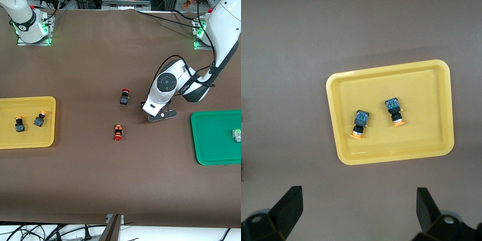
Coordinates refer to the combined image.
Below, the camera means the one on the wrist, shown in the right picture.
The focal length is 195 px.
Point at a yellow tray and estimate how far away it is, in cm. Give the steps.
Location: (429, 100)
Edges: (331, 121), (452, 106)
Apparent size = sqrt((452 - 331)**2 + (121 - 106)**2) = 122 px
Real size ~ 33.3 cm
Depth = focal length * real size / apparent size = 195 * 33.3 / 122 = 53.2 cm
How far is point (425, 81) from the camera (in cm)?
54.0
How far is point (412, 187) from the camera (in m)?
0.601
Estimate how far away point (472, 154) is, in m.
0.570
